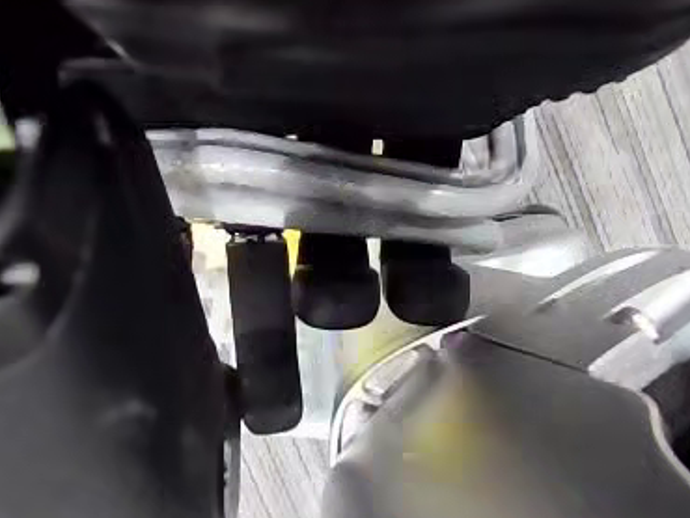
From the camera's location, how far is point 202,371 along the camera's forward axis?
0.068 metres

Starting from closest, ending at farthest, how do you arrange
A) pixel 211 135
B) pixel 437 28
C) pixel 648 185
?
pixel 437 28 < pixel 211 135 < pixel 648 185

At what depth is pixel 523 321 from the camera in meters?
0.148

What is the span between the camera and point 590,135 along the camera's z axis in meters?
0.622

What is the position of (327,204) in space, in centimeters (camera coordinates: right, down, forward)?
(-0.3, -0.9, 9.2)

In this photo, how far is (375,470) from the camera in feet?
0.424

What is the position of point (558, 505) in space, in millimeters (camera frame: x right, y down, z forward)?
(31, 36, 85)

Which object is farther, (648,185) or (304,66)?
(648,185)

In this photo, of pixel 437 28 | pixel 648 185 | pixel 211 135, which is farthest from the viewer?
pixel 648 185

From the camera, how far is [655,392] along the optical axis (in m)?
0.123

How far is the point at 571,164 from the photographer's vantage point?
63.3cm

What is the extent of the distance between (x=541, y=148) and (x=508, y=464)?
1.954 ft

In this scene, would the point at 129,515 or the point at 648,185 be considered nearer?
the point at 129,515

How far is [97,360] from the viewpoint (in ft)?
0.170

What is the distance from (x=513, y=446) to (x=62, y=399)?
0.077m

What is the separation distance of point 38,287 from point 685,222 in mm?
707

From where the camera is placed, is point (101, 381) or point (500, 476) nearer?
point (101, 381)

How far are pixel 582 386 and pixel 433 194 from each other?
0.158ft

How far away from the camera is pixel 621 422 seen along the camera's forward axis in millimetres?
94

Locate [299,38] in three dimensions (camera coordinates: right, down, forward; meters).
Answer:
(-0.004, -0.021, 0.052)

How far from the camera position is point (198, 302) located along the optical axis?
0.067m

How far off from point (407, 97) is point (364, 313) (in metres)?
0.057

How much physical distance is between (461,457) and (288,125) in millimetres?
69
